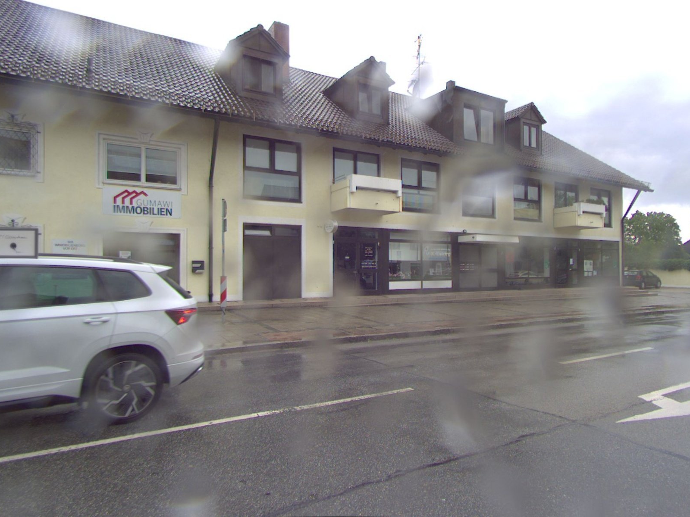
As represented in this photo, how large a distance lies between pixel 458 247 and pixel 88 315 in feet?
57.0

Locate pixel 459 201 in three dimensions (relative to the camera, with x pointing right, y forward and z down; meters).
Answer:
(5.27, 19.66, -2.50)

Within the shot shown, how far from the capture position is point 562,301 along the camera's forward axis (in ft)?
58.0

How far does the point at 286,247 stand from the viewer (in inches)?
606

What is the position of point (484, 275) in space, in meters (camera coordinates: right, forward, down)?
(6.97, 21.23, 0.84)

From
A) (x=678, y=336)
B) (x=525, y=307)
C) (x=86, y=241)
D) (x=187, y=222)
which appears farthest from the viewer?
(x=525, y=307)

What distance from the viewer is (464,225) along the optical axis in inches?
778

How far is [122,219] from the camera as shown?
41.5ft

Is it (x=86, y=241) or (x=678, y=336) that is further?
(x=86, y=241)

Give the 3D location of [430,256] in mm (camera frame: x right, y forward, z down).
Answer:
(3952, 19758, -75)

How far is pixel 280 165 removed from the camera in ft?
50.8

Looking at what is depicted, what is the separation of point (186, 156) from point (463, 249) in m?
12.5

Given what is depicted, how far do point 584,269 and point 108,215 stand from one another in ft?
78.6

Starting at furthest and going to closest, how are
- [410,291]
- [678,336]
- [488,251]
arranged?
1. [488,251]
2. [410,291]
3. [678,336]

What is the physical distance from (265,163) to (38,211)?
689 cm

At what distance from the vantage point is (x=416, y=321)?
11.1 m

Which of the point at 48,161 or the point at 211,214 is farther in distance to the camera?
the point at 211,214

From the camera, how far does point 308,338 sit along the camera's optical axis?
15.6 meters

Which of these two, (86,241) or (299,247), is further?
(299,247)

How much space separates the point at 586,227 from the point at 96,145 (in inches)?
964

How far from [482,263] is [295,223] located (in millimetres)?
10685

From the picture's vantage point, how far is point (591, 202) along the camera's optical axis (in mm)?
22354

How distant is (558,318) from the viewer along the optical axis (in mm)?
12807
